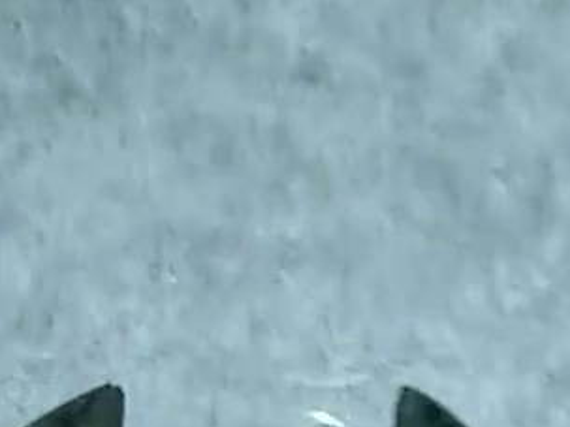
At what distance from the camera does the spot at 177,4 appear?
Approx. 168 millimeters.
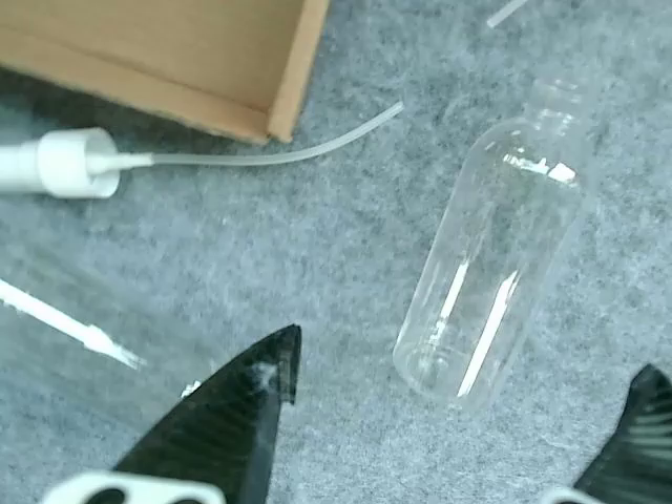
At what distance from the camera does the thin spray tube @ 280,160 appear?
Approx. 171 millimeters.
